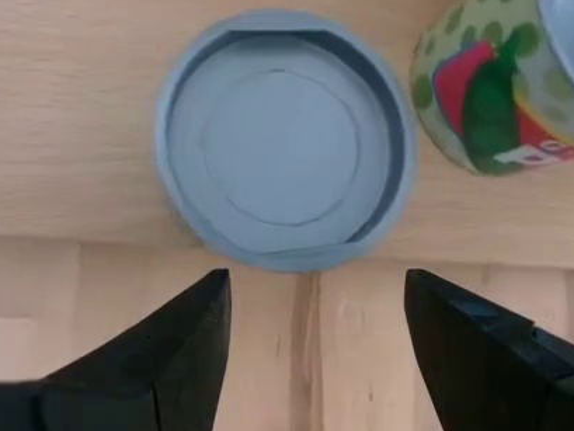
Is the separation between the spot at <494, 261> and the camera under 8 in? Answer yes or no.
yes

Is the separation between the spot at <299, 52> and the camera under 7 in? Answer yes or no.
yes

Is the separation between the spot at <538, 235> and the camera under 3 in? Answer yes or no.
no

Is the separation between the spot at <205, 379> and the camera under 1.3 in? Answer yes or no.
no

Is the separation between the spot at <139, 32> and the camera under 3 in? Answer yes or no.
no

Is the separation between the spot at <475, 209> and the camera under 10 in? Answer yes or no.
yes

